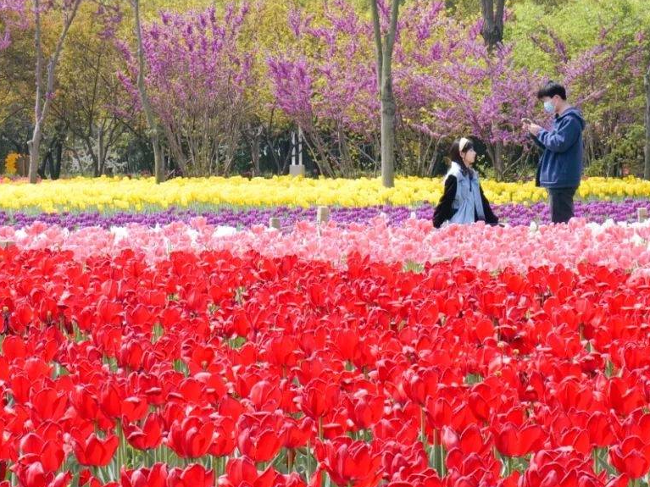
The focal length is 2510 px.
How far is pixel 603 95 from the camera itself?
2181 inches

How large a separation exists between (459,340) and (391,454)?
12.7 feet

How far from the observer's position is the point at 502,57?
4968 centimetres

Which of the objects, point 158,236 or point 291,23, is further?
point 291,23

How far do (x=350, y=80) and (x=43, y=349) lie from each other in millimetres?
47857

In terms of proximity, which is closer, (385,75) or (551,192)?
(551,192)

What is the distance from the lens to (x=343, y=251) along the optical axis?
19.9 meters

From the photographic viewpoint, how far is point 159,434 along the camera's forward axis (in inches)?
260

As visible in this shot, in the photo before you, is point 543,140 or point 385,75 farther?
point 385,75

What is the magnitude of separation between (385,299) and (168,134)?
52523 millimetres

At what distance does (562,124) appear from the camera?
23.4m

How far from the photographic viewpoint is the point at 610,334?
32.6 ft

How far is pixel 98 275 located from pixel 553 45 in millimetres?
40637

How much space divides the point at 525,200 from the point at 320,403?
33.2 metres

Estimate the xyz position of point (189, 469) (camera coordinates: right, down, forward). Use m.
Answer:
(-0.30, 0.49, 5.46)

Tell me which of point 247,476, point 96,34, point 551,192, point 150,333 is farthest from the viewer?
point 96,34

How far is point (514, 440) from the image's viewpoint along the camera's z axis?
251 inches

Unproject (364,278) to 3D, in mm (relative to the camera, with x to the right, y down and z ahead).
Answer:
(233, 204, 14722)

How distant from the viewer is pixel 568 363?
8.06 m

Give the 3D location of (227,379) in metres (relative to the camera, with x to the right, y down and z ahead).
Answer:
(-0.33, 0.47, 8.58)

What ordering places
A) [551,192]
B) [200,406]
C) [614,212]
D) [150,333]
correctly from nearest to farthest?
1. [200,406]
2. [150,333]
3. [551,192]
4. [614,212]

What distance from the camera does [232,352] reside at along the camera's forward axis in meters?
9.08

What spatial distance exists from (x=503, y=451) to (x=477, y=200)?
17.6m
